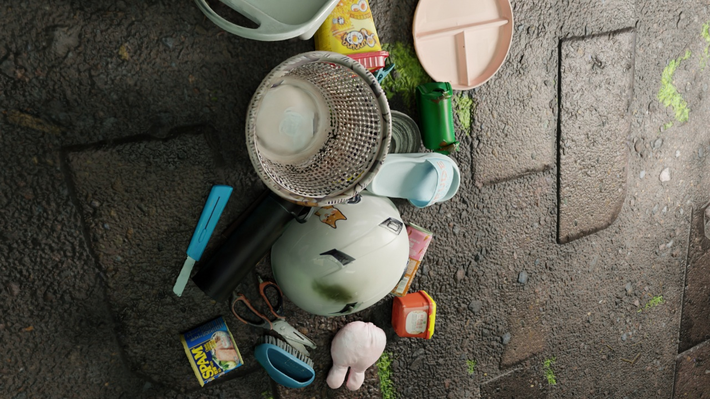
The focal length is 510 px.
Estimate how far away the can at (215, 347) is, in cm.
92.7
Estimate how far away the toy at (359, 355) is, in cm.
106.1
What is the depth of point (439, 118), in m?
0.928
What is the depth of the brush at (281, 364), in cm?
98.4
